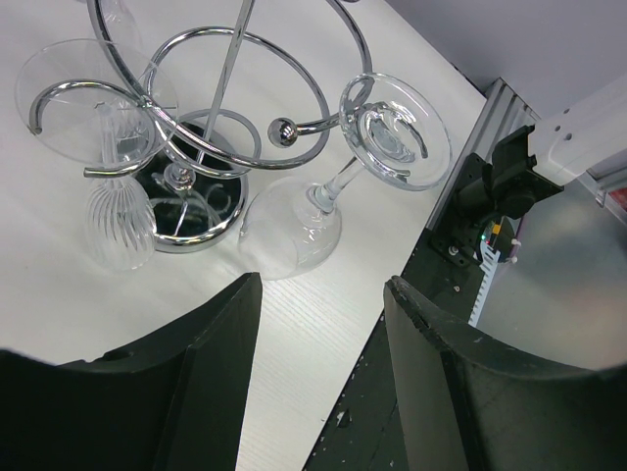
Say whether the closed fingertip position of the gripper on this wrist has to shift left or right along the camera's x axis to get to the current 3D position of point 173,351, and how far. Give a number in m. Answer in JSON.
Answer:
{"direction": "left", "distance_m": 0.030}

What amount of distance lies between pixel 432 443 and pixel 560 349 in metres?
0.604

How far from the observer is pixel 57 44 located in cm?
39.1

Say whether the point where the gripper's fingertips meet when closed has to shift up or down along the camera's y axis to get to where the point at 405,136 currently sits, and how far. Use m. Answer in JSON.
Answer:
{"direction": "up", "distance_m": 0.072}

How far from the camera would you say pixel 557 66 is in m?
0.656

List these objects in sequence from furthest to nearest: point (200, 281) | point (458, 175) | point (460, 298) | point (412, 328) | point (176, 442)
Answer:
point (458, 175) > point (460, 298) > point (200, 281) > point (412, 328) > point (176, 442)

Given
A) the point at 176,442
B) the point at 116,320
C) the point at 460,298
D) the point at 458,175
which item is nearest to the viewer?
the point at 176,442

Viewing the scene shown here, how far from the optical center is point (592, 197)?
72.4 cm

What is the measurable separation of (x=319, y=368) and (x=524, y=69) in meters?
0.640

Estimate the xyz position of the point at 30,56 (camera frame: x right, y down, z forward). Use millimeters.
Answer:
(-289, -180, 380)

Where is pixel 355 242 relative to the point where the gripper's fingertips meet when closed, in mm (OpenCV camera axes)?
(45, -11, 327)

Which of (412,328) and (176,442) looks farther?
(412,328)

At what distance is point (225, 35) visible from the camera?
48.0 cm

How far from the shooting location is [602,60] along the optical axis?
619 millimetres

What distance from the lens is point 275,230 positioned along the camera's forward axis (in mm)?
289

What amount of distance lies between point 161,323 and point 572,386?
36.8 centimetres

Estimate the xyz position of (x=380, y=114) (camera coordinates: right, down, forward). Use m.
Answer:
(0.032, -0.064, 0.200)

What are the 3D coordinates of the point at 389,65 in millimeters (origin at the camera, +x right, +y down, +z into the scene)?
(112, -269, 601)

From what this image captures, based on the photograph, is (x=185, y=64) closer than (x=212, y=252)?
No

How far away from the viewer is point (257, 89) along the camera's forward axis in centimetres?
48.2

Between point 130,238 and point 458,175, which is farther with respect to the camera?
point 458,175

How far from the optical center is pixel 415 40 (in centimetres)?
64.9

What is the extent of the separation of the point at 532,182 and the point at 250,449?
16.24 inches

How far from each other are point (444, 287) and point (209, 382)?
0.466m

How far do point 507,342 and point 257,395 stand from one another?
358mm

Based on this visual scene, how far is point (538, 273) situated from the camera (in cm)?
59.7

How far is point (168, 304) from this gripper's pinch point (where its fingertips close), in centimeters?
26.5
